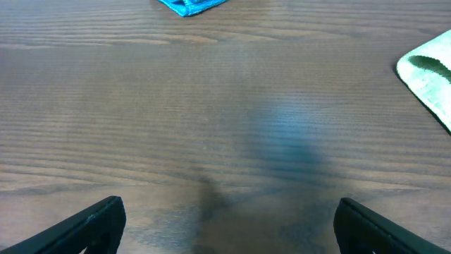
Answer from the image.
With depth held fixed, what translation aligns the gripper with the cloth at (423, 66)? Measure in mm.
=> 193 mm right and 28 mm up.
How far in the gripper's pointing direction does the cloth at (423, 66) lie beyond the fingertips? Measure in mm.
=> Approximately 155 mm.
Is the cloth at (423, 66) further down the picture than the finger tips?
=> No.
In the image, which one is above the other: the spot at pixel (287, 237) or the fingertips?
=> The fingertips.
